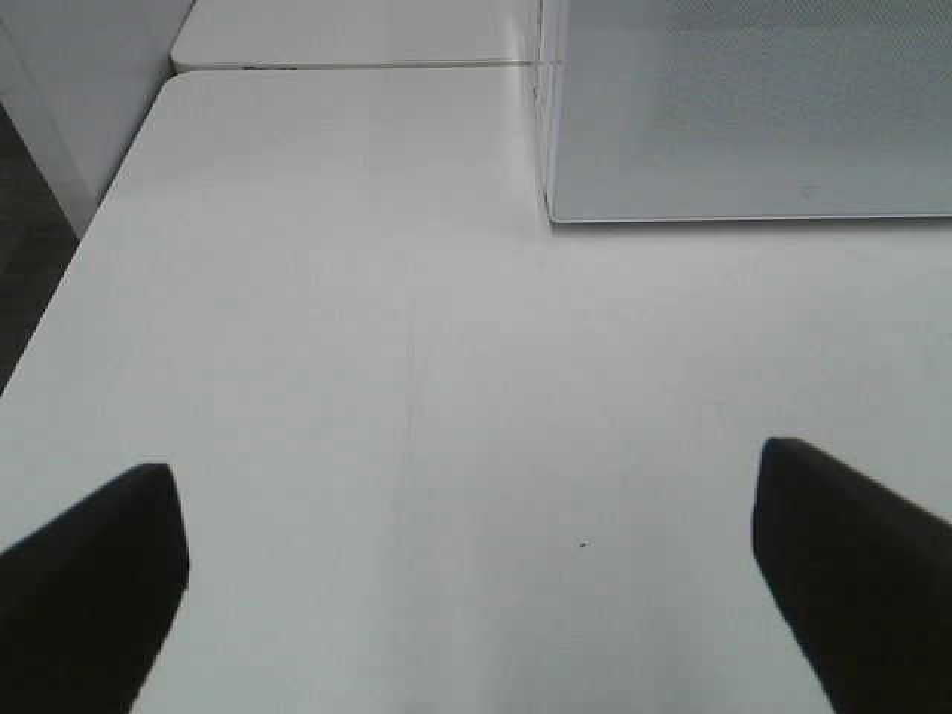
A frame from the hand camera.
**Question:** what sideways move puts the gripper in line with the microwave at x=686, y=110 (inches)? Roughly is fine. Tell me briefly.
**Answer:** 5 inches to the right.

**Question:** How much does the wrist need to advance for the fingertips to be even with the microwave (inches)? Roughly is fine. Tell me briefly.
**Answer:** Approximately 14 inches.

**Question:** How should the TCP move vertically in its camera image, up or down, to point straight at the microwave? Answer in a sentence.
**Answer:** Camera frame says up.

